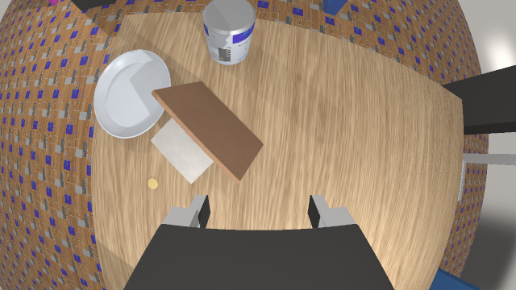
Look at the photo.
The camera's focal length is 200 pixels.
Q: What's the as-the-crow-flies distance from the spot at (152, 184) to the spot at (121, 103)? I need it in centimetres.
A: 16.0 cm.
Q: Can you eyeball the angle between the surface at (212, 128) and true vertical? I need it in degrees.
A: 32 deg.
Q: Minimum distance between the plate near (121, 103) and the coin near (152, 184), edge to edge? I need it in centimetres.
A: 7.7 cm.
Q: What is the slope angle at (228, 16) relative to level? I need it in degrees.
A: 0 deg.
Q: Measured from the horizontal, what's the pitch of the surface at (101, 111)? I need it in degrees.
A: 38 deg.
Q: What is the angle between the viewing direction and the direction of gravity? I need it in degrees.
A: 8 deg.
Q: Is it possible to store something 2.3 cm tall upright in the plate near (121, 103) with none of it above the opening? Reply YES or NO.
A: NO.
